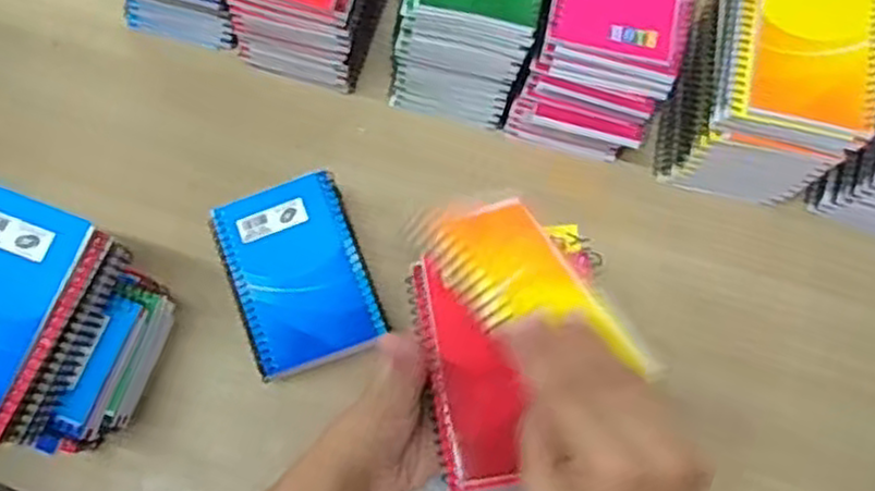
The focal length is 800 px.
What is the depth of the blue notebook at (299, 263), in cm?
57.9
